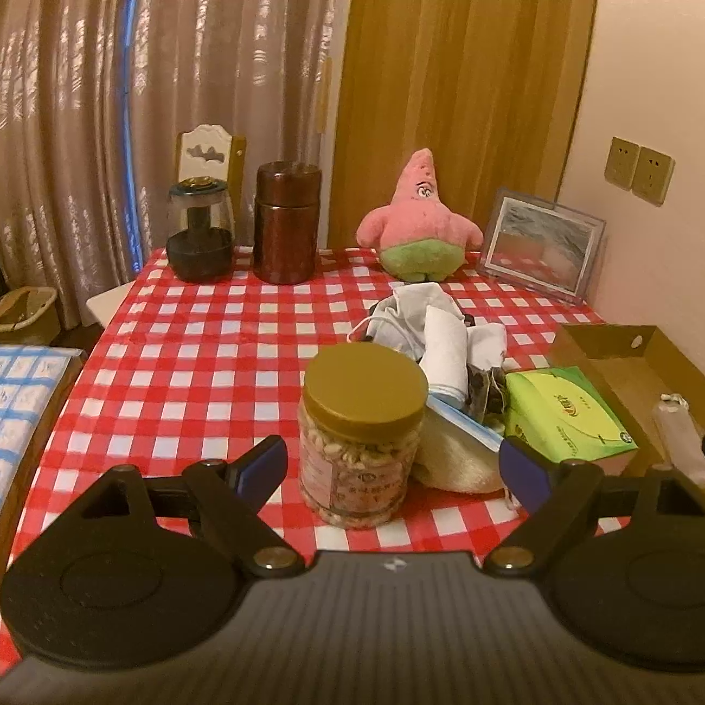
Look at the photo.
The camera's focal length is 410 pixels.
The physical width of the gold-lidded jar at column 364, row 392 comes out to 90 millimetres.
The real-world distance between the gold-lidded jar at column 364, row 392 and the green tissue box at column 556, row 412 is approximately 191 millimetres.
The vector from the red checked cloth at column 192, row 373 to the cardboard box at column 632, row 365 has a length of 649 millimetres.
